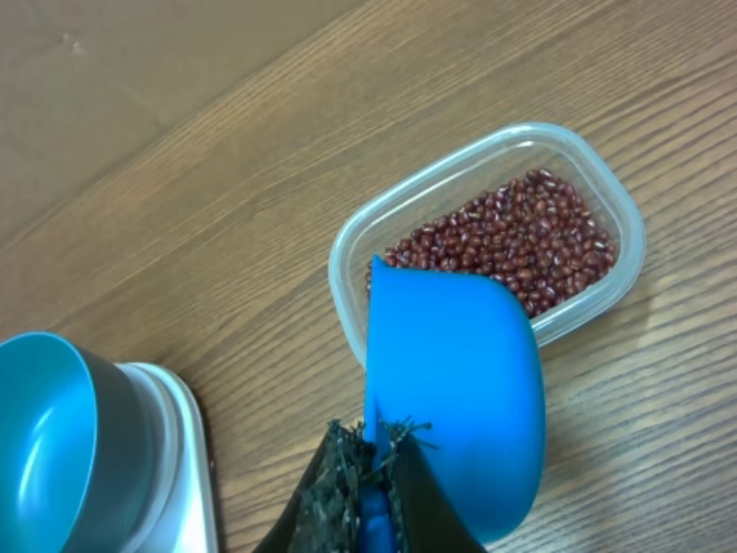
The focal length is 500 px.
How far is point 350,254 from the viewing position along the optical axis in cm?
29.7

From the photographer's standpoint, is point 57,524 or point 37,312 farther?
point 37,312

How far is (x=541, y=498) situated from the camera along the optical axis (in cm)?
26.6

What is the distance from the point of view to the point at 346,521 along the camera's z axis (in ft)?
0.20

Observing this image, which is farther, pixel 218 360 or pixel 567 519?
pixel 218 360

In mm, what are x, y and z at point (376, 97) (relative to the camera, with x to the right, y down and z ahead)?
(8, -153, 426)

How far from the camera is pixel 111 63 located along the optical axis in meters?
0.47

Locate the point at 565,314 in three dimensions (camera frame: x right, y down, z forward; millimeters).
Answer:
(91, 17, 226)

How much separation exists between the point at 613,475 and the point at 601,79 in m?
0.26

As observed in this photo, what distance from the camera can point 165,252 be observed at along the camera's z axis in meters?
0.47

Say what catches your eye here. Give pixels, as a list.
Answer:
- blue scoop (452, 383)

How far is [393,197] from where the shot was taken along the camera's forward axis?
292 millimetres

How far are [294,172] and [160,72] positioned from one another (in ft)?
0.59

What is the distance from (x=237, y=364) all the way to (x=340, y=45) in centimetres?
30.8

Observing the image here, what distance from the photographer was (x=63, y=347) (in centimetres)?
32.4

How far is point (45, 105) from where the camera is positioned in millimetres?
479

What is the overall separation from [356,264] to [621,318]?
0.16 m

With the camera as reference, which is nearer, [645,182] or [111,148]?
[645,182]
